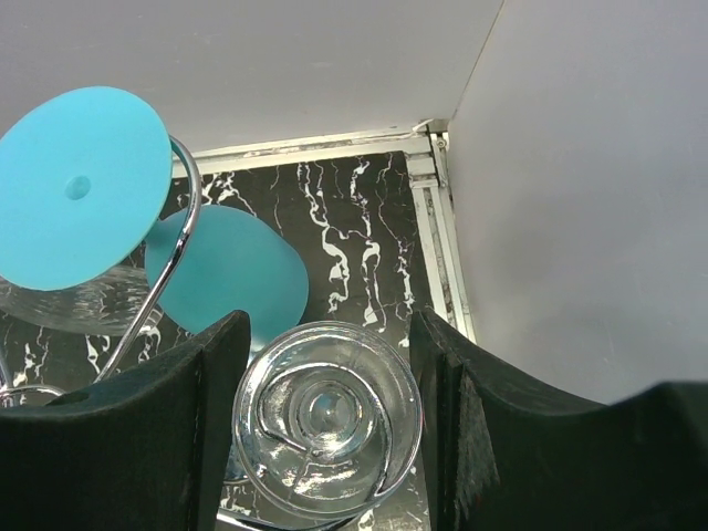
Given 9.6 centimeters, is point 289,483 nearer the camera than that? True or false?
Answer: false
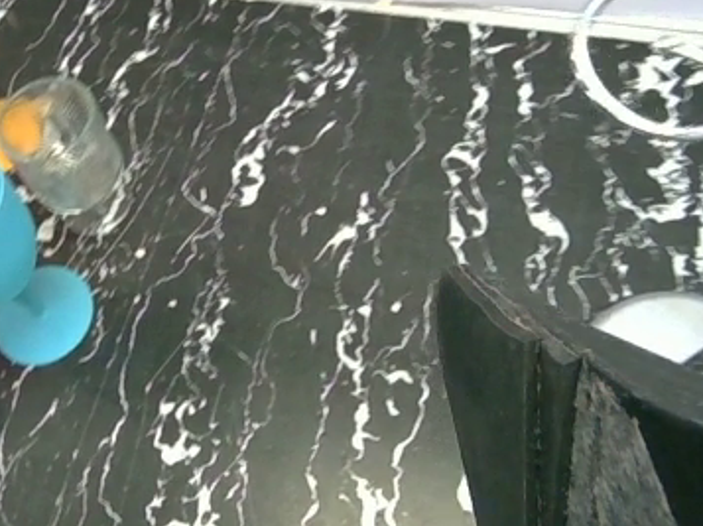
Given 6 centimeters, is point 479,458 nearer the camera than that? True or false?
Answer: false
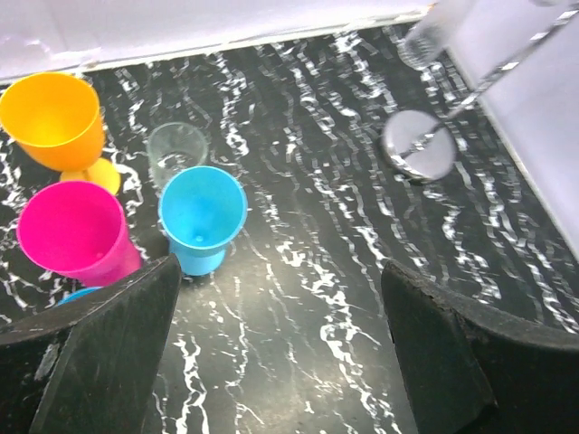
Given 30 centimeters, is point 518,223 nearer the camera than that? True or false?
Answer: false
